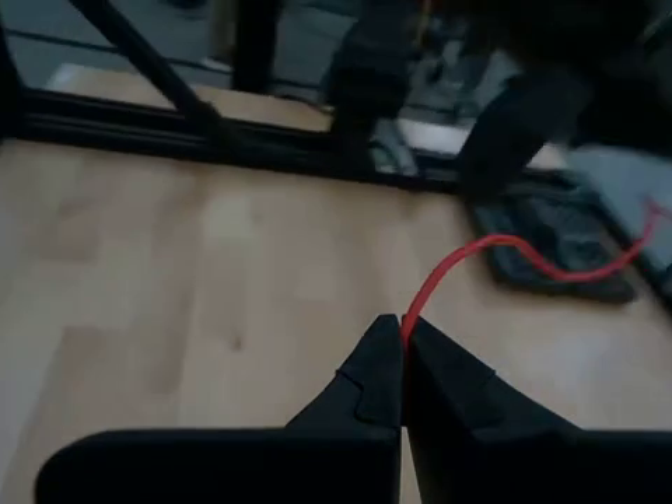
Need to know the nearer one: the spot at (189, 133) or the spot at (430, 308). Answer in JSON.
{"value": "spot at (430, 308)"}
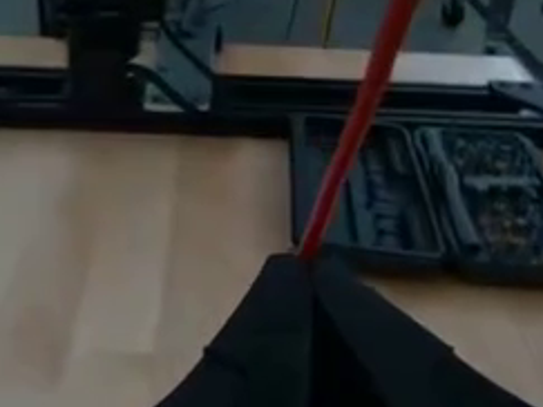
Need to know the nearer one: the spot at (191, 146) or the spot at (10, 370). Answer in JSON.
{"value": "spot at (10, 370)"}
